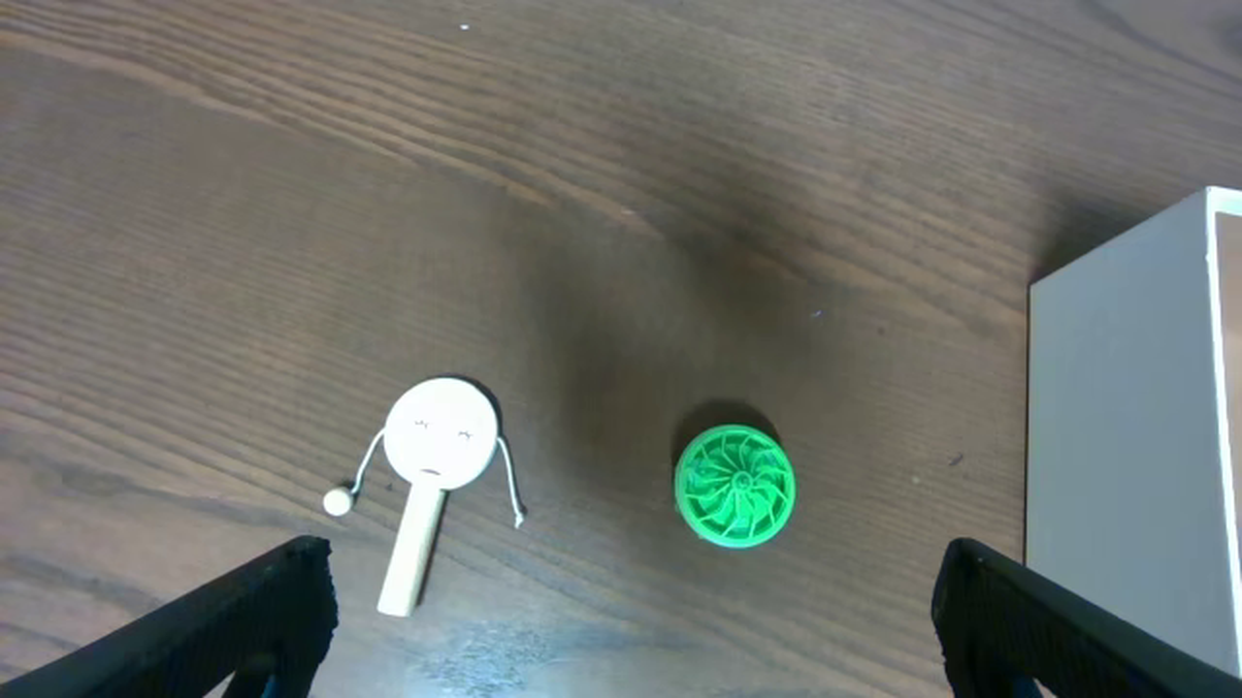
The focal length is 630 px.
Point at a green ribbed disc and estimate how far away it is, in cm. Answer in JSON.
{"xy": [734, 485], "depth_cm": 26.5}
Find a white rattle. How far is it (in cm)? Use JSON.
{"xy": [441, 437], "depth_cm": 28.3}
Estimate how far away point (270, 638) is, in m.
0.08
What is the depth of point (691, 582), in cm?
28.0
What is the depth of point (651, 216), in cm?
33.0
